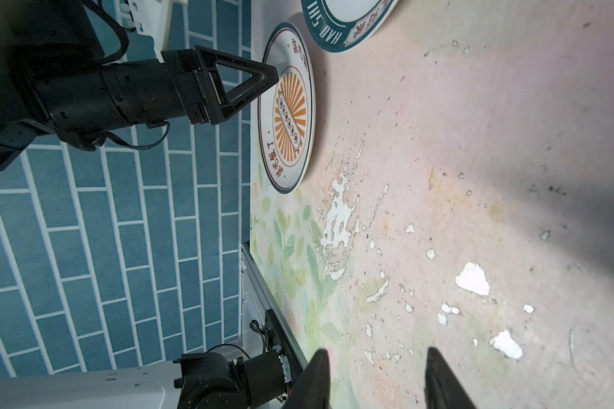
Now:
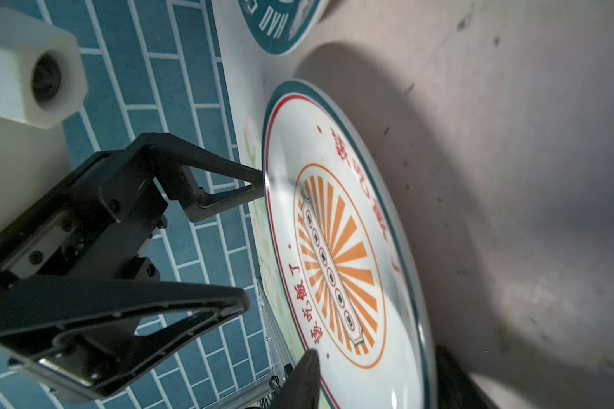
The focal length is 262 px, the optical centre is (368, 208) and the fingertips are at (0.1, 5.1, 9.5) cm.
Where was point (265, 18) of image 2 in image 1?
[324, 31]
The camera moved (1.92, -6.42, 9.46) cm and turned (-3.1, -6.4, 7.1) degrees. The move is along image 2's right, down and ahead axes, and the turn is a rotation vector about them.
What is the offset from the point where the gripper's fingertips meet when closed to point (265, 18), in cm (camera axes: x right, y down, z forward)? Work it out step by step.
In image 1: (324, 31)
Lens distortion: small
With the camera's turn undone = (324, 31) rotated by (3.1, 6.4, -7.1) degrees = (330, 18)
Disparity in x = 330 - 265 = 65 px
Pixels from centre = 330 - 368 = -38 px
Depth = (focal length · move right - pixels from centre · move ahead) / disparity = (262 · 1.92 - (-38) · 9.46) / 65 = (503.04 - (-359.48)) / 65 = 862.52 / 65 = 13.3 cm
Right of the camera ≈ -5.3 cm
Down from the camera ≈ -9.0 cm
Offset = (right, down, depth) - fingertips = (-5.3, -9.0, 13.3) - (0.1, 5.1, 9.5) = (-5.4, -14.1, 3.8) cm
If I closed now, would that point be between the fingertips? no
